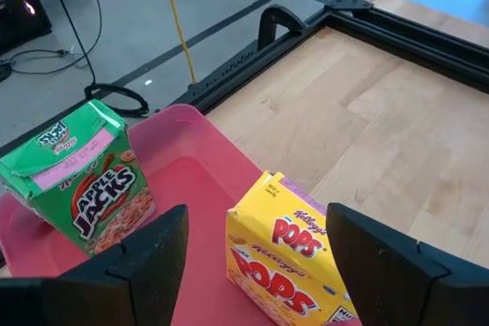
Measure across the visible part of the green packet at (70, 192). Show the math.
True size ≈ 7.2 cm
Opposite edges: (37, 214), (132, 152)
Size in pixels = √((132 − 37)² + (214 − 152)²) = 113 px
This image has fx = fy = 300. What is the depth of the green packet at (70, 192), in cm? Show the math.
Distance from the camera = focal length × true size / size in pixels = 300 × 7.2 / 113 = 19.1 cm
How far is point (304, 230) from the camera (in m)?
0.148
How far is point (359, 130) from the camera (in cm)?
36.2
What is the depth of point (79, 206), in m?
0.206
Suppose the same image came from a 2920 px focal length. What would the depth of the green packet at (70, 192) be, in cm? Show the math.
Distance from the camera = focal length × true size / size in pixels = 2920 × 7.2 / 113 = 186.1 cm
